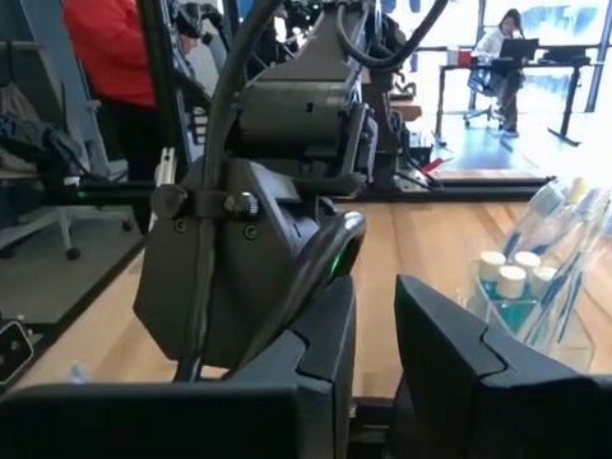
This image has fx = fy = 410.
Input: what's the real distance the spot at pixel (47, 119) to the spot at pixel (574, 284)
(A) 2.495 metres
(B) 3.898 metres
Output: (A) 2.495 metres
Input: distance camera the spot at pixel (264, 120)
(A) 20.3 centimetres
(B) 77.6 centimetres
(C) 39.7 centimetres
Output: (A) 20.3 centimetres
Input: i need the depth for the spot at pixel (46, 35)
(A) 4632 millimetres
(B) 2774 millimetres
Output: (B) 2774 millimetres
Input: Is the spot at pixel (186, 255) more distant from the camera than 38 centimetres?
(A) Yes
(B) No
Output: (B) No
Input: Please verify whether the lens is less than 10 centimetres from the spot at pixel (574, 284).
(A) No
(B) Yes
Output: (A) No
